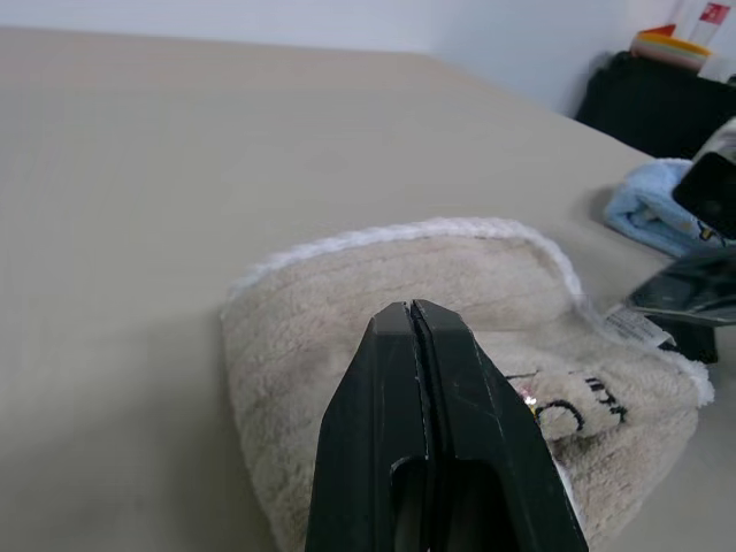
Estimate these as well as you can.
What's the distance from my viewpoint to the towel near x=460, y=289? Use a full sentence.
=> In this image, the depth of the towel near x=460, y=289 is roughly 16.5 cm.
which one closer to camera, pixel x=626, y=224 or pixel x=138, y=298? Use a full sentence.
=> Looking at pixel x=626, y=224 and pixel x=138, y=298, the camera sits closer to pixel x=138, y=298.
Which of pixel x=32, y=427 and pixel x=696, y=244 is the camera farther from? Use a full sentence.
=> Of pixel x=32, y=427 and pixel x=696, y=244, the more distant from the viewpoint is pixel x=696, y=244.
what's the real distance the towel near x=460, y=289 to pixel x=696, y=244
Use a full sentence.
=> Pixel x=696, y=244 lies at a distance from the towel near x=460, y=289 of about 27.0 cm.
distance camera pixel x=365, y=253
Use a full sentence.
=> The range from the camera to pixel x=365, y=253 is 16.4 cm.
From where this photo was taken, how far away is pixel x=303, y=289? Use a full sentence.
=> The distance between the lens and pixel x=303, y=289 is 14.8 cm.
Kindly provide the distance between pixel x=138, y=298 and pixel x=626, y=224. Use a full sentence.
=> Pixel x=626, y=224 lies at a distance from pixel x=138, y=298 of about 34.8 cm.
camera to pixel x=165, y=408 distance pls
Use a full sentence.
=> Looking through the camera, pixel x=165, y=408 is about 15.2 cm away.
